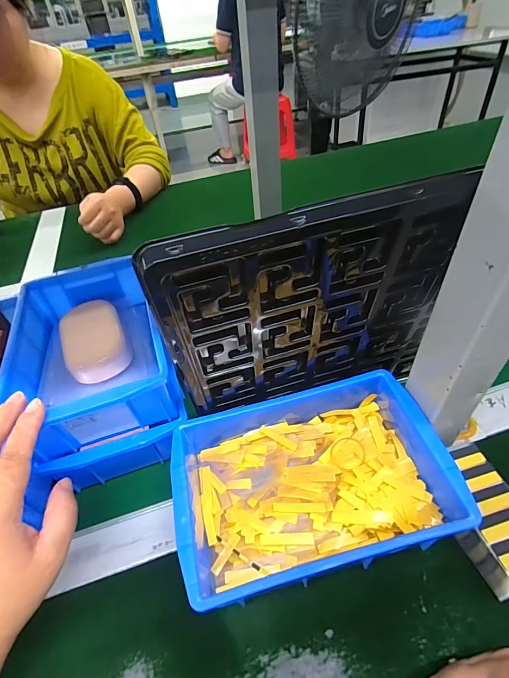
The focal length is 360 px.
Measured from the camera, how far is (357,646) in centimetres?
24.1

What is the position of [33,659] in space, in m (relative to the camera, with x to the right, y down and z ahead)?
(-0.156, 0.227, 0.251)

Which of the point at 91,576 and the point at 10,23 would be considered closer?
the point at 91,576

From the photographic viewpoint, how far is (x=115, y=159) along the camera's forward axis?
0.843 m

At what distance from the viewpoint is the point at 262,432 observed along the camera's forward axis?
315 mm

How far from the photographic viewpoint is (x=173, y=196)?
0.756 metres

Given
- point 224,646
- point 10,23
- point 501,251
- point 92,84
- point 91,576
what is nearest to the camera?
point 501,251

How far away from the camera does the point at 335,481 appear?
28.6cm

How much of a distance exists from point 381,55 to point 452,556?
1051mm

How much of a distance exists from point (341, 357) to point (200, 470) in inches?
6.19

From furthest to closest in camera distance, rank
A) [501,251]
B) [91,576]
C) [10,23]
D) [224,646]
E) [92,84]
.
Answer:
[92,84]
[10,23]
[91,576]
[224,646]
[501,251]

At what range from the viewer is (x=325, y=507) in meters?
0.273

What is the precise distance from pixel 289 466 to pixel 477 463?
0.506ft

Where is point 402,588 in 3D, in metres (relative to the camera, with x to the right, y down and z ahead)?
(0.109, 0.184, 0.262)

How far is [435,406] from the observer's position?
10.63 inches

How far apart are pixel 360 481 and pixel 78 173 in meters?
0.872

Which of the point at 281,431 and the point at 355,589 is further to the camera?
the point at 281,431

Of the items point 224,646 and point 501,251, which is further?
point 224,646

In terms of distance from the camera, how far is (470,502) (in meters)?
0.236

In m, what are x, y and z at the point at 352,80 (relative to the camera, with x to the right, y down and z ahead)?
(0.252, -0.669, 0.918)

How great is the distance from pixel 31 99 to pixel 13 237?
30.6 cm

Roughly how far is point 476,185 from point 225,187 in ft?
1.984

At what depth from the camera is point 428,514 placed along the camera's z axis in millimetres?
263
